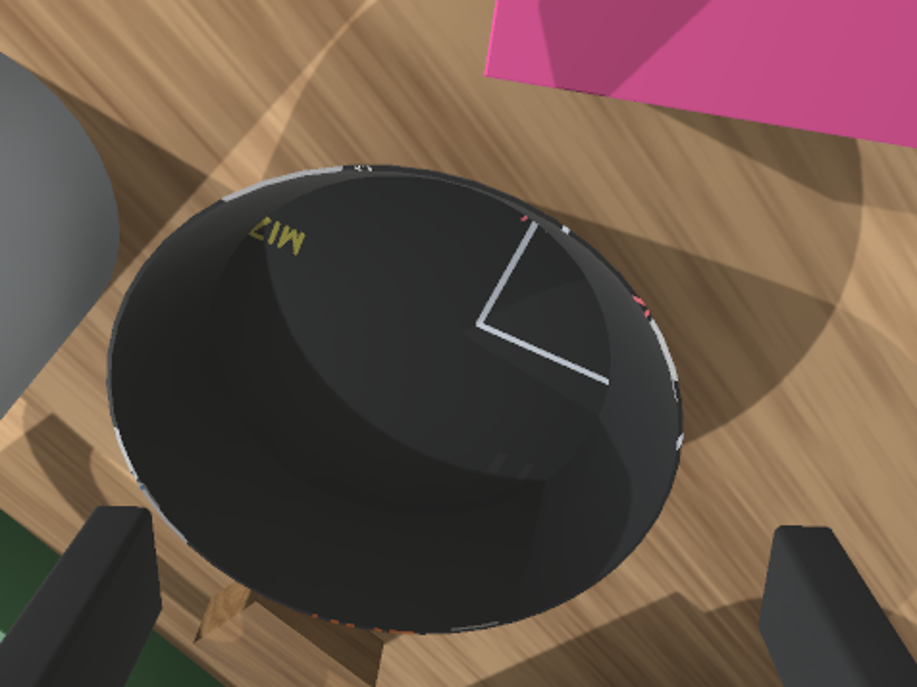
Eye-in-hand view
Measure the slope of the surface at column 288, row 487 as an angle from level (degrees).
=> 64°
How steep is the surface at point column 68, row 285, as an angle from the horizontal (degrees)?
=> 90°
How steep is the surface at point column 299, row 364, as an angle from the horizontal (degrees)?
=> 0°
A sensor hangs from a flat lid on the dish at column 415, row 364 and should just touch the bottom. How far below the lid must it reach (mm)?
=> 33 millimetres
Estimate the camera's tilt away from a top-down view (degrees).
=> 32°
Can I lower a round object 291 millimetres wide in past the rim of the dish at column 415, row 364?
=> No
